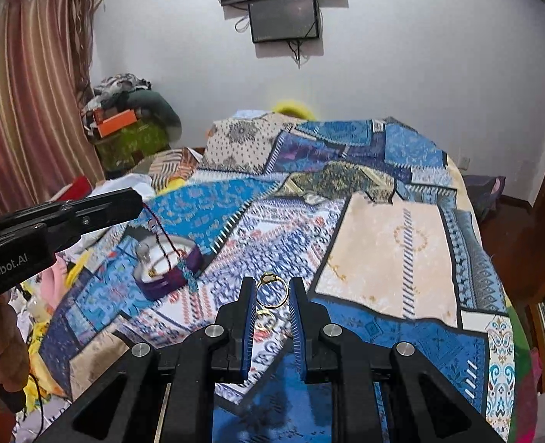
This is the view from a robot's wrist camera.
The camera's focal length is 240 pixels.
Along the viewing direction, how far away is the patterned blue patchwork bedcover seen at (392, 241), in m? 0.30m.
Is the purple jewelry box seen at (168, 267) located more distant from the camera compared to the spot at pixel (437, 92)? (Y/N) N
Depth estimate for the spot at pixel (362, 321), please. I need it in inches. Roughly 7in.
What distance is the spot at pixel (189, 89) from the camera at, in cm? The camera is 149cm from the spot at pixel (189, 89).
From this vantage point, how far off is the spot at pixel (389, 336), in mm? Somewhere near 175mm.
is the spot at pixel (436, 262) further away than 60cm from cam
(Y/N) N
